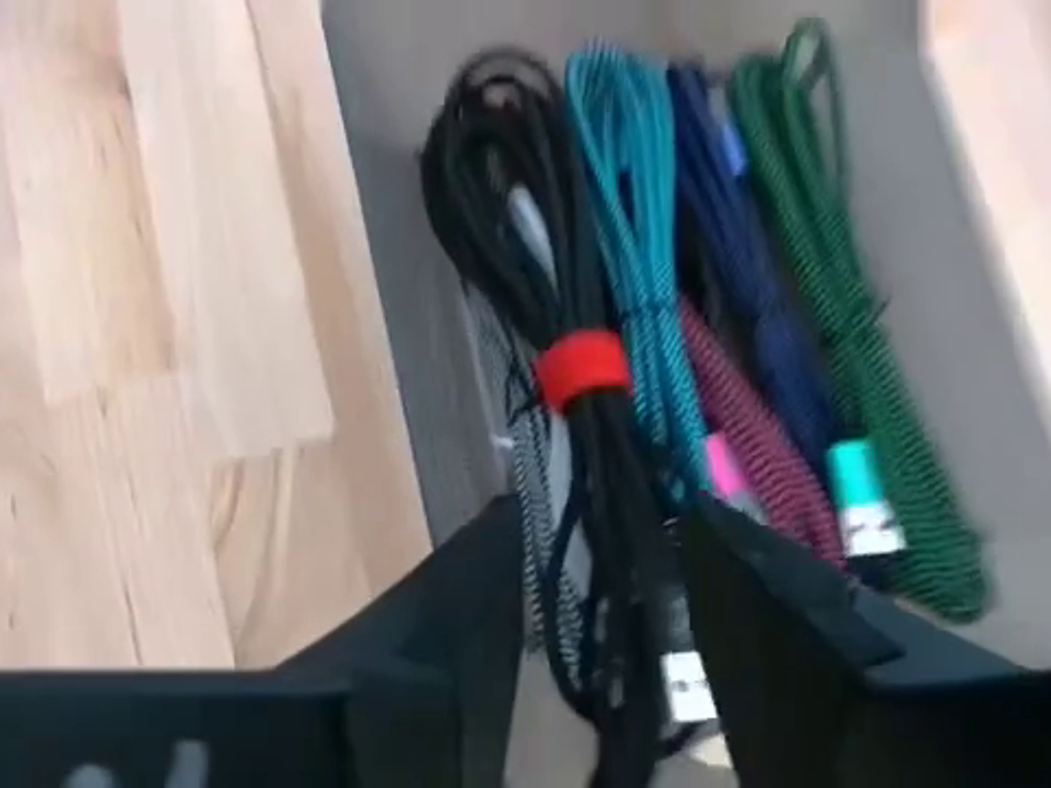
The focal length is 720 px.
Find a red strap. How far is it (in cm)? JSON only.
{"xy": [581, 368], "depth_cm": 17.8}
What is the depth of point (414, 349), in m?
0.228
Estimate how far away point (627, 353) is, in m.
0.183
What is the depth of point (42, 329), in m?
0.234
